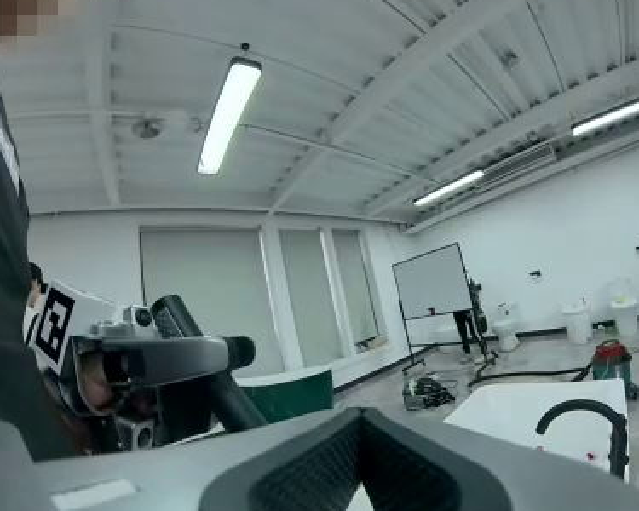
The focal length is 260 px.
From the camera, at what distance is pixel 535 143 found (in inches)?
109.05

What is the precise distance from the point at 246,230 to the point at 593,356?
4.228m

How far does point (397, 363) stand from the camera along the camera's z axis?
420.8cm

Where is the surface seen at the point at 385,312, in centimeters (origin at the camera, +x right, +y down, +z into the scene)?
(119.1, 103.5, 444.4)

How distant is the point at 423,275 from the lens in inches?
139.22

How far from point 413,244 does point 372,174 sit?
2.284 metres

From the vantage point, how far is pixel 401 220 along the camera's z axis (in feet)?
15.735

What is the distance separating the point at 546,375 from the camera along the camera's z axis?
187.3 centimetres

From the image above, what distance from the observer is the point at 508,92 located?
6.500ft

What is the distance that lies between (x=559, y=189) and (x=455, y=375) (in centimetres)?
338.7

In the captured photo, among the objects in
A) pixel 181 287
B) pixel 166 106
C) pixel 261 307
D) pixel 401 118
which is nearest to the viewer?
pixel 166 106

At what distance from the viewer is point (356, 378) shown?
3.740 metres

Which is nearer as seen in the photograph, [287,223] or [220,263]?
[220,263]

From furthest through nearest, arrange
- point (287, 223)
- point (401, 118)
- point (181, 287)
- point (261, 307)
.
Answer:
1. point (287, 223)
2. point (261, 307)
3. point (181, 287)
4. point (401, 118)

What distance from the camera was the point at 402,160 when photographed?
10.796 feet

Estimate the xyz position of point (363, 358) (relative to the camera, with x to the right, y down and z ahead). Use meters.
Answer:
(0.691, 1.686, 3.919)

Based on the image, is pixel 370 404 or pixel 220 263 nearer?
pixel 370 404

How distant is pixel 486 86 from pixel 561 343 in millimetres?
3475

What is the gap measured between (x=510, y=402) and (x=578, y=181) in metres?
3.984

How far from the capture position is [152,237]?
10.206 ft

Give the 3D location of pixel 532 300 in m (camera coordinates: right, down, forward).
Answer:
(3.531, 0.701, 3.322)

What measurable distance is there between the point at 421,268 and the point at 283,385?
2.469m
